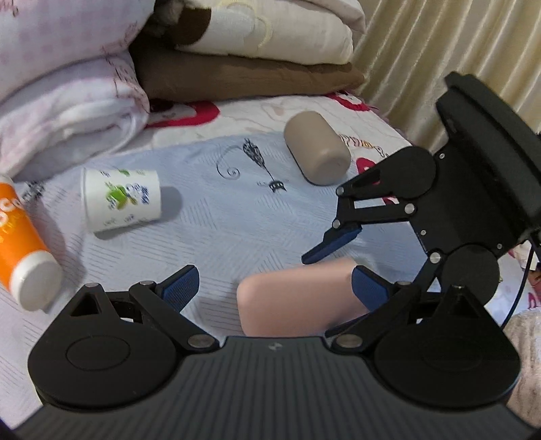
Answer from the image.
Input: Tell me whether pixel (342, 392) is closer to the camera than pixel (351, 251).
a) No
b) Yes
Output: b) Yes
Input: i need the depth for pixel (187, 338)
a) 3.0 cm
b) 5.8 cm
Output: b) 5.8 cm
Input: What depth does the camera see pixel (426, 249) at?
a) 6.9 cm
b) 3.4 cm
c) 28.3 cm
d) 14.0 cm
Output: d) 14.0 cm
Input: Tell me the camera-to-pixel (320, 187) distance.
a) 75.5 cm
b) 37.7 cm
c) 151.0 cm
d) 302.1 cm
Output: b) 37.7 cm
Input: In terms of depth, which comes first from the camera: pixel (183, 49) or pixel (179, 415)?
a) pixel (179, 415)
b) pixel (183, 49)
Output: a) pixel (179, 415)
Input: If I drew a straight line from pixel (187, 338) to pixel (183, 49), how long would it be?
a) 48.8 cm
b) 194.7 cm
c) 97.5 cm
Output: a) 48.8 cm
